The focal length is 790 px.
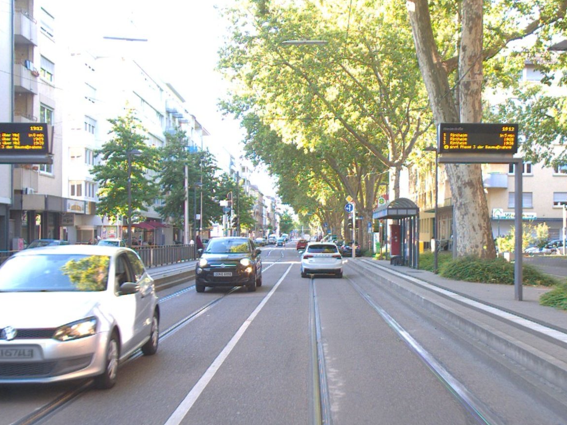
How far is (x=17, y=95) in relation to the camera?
47.0 m

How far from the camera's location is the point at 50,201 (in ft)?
145

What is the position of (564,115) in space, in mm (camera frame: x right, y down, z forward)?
(11730, -3847, 32498)

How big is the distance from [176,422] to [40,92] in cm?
4430

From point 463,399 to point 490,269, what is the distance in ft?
55.5

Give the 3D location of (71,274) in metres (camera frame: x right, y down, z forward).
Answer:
(-2.70, 0.75, 10.25)

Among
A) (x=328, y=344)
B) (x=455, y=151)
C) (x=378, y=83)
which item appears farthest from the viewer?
(x=378, y=83)

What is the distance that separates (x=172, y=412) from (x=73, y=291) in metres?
2.53

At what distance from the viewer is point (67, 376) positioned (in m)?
8.19

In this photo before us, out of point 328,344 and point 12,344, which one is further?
point 328,344

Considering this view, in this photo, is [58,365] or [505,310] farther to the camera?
[505,310]

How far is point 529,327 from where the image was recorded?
35.0 feet

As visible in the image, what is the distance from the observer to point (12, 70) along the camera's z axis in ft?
143

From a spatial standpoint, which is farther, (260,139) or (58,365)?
(260,139)

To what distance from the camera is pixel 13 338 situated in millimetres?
8088

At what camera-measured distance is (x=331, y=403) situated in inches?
294

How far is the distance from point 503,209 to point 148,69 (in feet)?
120

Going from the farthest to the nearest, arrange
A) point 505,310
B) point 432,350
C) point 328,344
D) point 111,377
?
point 505,310 > point 328,344 > point 432,350 > point 111,377

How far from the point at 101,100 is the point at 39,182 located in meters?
26.0

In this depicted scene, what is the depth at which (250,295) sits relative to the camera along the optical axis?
2186 cm

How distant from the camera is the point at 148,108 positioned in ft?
263

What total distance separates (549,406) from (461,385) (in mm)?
1378

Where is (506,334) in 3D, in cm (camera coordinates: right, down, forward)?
(283, 148, 984)
